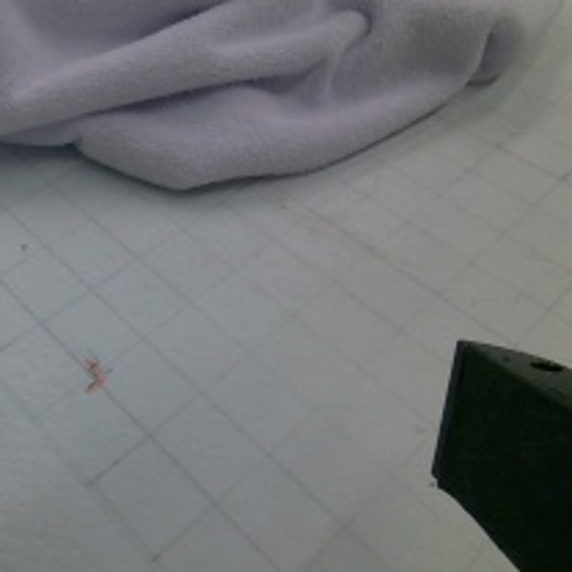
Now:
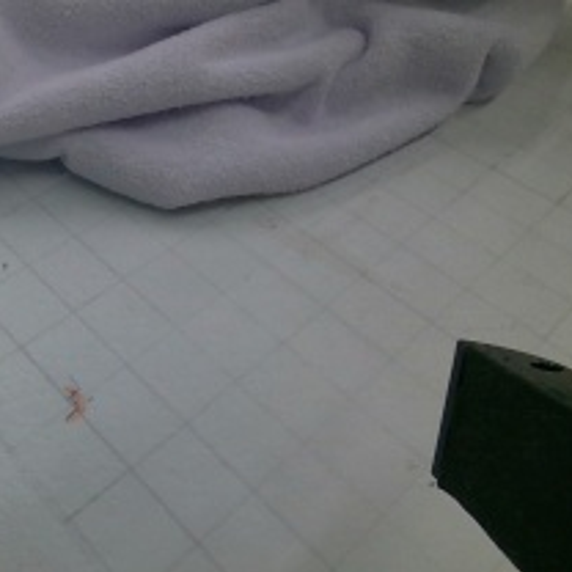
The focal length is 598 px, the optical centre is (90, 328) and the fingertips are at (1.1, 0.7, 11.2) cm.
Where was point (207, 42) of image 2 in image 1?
[217, 26]
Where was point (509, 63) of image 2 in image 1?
[512, 42]
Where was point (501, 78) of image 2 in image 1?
[504, 58]
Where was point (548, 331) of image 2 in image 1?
[552, 301]
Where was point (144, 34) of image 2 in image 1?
[156, 19]
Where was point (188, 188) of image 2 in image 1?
[200, 169]
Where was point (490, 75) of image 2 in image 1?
[493, 55]
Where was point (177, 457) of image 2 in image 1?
[194, 424]
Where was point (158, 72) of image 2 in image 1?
[170, 56]
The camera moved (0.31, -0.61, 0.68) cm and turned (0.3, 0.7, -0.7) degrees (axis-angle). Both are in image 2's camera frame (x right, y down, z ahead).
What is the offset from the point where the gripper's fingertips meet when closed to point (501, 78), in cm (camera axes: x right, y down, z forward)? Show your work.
In image 1: (504, 58)
Lens distortion: small
Corrected for the turn = (504, 58) rotated by (-0.3, -0.7, 0.7) degrees = (496, 69)
Parallax in y = 69 - 78 = -9 px, too small to triangulate
Depth ≈ 23.4 cm
Right of the camera ≈ 16.3 cm
Down from the camera ≈ -9.9 cm
Offset = (right, down, depth) - fingertips = (16.3, -9.9, 23.4) - (1.1, 0.7, 11.2) = (15.2, -10.6, 12.2) cm
If I closed now, would that point be between the fingertips? no
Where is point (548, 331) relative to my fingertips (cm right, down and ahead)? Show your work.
In image 1: (552, 301)
Lens distortion: small
Corrected for the turn = (552, 301) rotated by (-0.3, -0.7, 0.7) degrees = (541, 310)
Parallax in y = 310 - 331 = -21 px
Pixels from centre = 310 - 328 = -18 px
Depth = (focal length × move down - pixels from centre × move ahead) / parallax = (598 × (-0.61) - (-18) × 0.68) / (-21) = (-364.78 - (-12.24)) / (-21) = -352.54 / (-21) = 16.8 cm
Right of the camera = (x - centre x) × depth / focal length = (548 - 90) × 16.8 / 598 = 12.9 cm
Down from the camera = (y - centre y) × depth / focal length = (331 - 328) × 16.8 / 598 = 0.1 cm
Offset = (right, down, depth) - fingertips = (12.9, 0.1, 16.8) - (1.1, 0.7, 11.2) = (11.8, -0.6, 5.6) cm
If I closed now, would that point be between the fingertips? no
